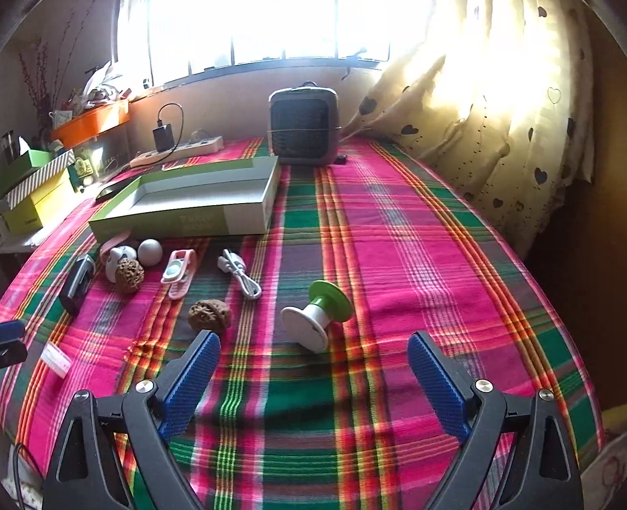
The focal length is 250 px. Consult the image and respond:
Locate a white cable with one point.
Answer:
(239, 272)

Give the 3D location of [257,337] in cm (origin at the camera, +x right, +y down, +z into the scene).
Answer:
(-3.7, 5.4, 15.7)

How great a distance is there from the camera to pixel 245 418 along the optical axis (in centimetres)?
11.1

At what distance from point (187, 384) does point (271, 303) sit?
0.109 metres

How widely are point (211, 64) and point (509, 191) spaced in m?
0.950

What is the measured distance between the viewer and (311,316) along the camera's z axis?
0.136 metres

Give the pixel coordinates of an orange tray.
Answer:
[91, 120]

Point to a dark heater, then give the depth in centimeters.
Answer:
(303, 126), 35.6 centimeters

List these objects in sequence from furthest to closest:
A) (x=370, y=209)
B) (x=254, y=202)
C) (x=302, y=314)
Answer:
(x=370, y=209) > (x=254, y=202) > (x=302, y=314)

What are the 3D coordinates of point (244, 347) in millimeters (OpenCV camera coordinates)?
(-45, 59, 150)

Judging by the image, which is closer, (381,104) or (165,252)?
(165,252)

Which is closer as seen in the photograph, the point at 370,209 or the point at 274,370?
the point at 274,370

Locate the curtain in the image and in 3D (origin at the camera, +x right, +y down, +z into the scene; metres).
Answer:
[498,124], at (0.485, -0.348, 0.465)

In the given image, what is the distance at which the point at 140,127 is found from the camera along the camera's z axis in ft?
1.951

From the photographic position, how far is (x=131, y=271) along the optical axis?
0.177 m

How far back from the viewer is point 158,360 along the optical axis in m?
0.137

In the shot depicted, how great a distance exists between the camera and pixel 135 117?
572mm

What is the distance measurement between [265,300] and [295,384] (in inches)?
2.77

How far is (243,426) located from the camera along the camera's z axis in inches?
4.24

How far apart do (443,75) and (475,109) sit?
16.0 cm

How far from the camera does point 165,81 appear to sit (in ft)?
1.750
